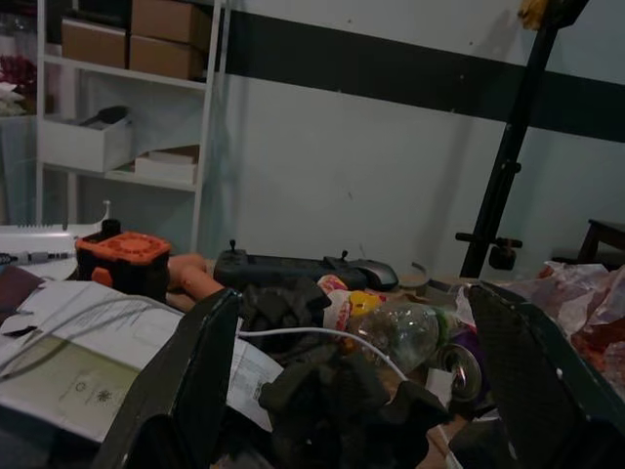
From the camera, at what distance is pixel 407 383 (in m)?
0.227

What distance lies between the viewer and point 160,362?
74 mm

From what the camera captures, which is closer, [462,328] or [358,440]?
[358,440]

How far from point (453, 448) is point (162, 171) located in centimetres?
114.2

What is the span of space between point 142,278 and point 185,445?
0.340 meters

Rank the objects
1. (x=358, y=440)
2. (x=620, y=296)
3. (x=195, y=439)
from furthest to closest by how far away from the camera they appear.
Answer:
(x=620, y=296), (x=358, y=440), (x=195, y=439)

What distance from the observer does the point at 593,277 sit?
31.8 centimetres

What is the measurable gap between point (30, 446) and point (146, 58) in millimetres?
1163

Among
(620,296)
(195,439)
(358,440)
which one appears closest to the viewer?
(195,439)

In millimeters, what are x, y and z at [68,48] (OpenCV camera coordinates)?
(-718, -547, 1100)

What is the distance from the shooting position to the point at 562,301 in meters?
0.321

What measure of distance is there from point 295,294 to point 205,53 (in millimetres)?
1136

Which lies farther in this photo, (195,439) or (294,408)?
(294,408)

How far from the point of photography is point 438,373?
14.25 inches

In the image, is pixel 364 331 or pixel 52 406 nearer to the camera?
pixel 52 406

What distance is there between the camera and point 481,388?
32.6 centimetres

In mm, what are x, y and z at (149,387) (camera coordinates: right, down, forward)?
(-30, 27, 69)

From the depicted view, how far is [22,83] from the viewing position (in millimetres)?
1157

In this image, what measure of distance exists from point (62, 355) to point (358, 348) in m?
0.231

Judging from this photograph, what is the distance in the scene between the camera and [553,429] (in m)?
0.070

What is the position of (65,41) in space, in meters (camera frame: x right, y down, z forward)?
(-0.723, -0.564, 1.093)

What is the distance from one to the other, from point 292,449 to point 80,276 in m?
0.282

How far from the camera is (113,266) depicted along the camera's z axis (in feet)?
1.216
